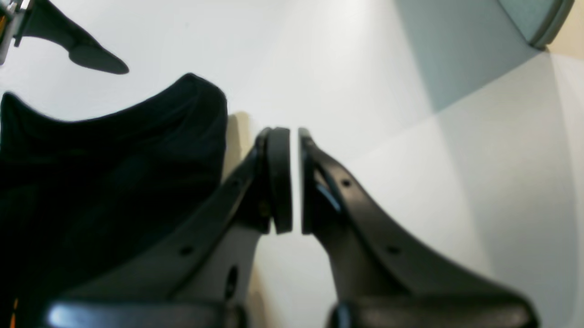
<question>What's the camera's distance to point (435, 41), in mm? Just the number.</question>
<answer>292</answer>
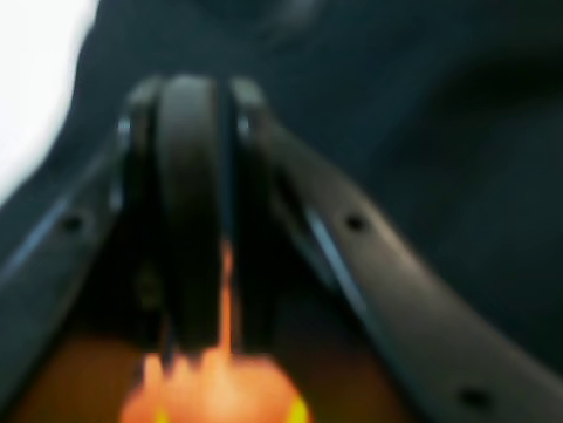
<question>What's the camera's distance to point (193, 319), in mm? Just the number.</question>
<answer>98</answer>
